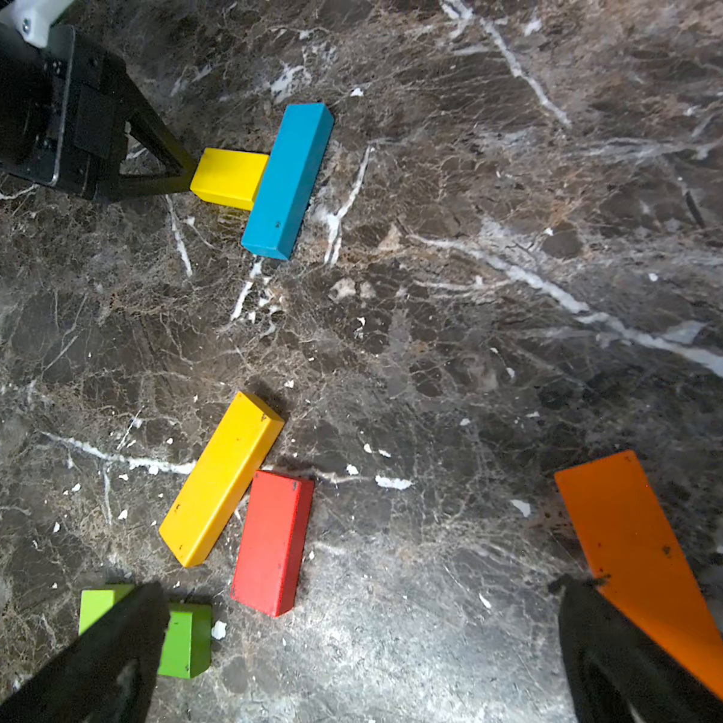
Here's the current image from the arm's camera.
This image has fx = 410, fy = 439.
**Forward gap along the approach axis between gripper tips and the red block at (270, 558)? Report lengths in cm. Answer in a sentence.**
In the pointing direction, the distance still to close between the jaws and the red block at (270, 558) is 7.8 cm.

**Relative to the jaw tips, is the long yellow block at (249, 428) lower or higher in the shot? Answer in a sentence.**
In the shot, the long yellow block at (249, 428) appears higher than the jaw tips.

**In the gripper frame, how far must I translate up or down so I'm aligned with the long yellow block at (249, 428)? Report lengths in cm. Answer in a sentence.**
The TCP, moving up or down in gripper coordinates to center on the long yellow block at (249, 428), needs to go 3.6 cm down.

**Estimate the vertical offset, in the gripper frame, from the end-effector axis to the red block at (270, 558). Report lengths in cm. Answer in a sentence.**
In the tool frame, the vertical correction needed to align with the red block at (270, 558) is 7.8 cm down.

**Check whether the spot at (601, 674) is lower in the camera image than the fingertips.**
Yes.

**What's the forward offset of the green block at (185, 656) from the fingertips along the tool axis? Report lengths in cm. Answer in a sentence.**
The remaining forward travel before the fingers are even with the green block at (185, 656) is 6.3 cm.

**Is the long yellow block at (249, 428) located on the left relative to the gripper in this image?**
Yes.

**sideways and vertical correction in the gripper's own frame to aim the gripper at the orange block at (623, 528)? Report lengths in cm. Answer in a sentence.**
To center the orange block at (623, 528) on the tool axis, the gripper moves 9.5 cm to the right and 2.4 cm down.

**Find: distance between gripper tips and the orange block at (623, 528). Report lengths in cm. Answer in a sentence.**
Measured at the fingertips, my distance to the orange block at (623, 528) is 10.8 cm.

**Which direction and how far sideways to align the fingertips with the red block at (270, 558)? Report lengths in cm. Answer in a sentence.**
The horizontal offset in the image from the tool tip to the red block at (270, 558) is 4.3 cm to the left.

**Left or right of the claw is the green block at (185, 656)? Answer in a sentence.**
The green block at (185, 656) is positioned to the gripper's left.

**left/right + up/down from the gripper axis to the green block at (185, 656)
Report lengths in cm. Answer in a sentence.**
To center the green block at (185, 656) on the tool axis, the gripper moves 8.8 cm to the left and 12.8 cm down.

